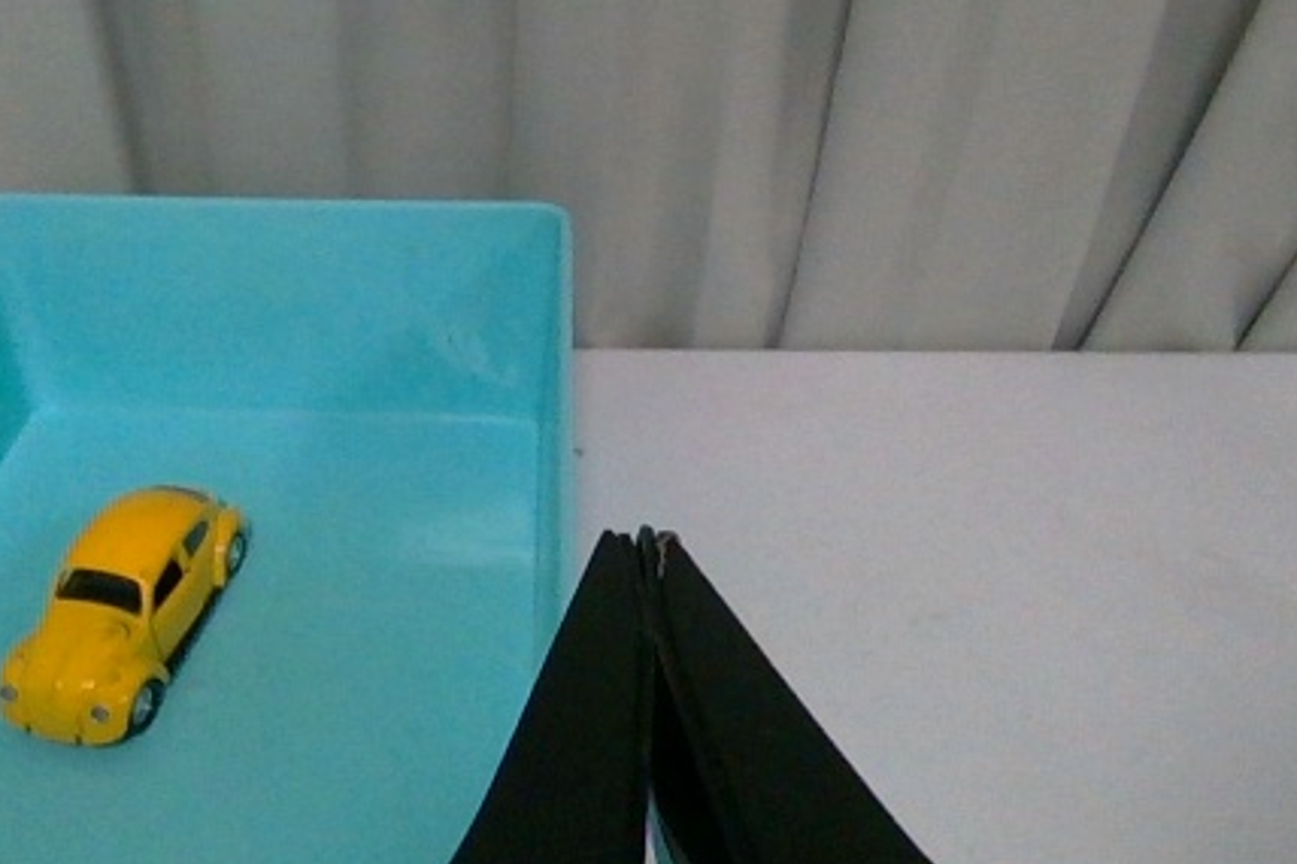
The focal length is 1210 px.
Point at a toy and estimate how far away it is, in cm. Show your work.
Position in the image: (159, 553)
Edges: (52, 738), (191, 490)
Span in the image = sqrt((191 - 52)**2 + (738 - 490)**2) = 284 px
Physical span ~ 9.3 cm
Depth = focal length * physical span / span in the image = 1210 * 9.3 / 284 = 39.6 cm
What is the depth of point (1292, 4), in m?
0.47
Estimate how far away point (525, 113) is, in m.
0.50
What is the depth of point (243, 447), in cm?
51.3
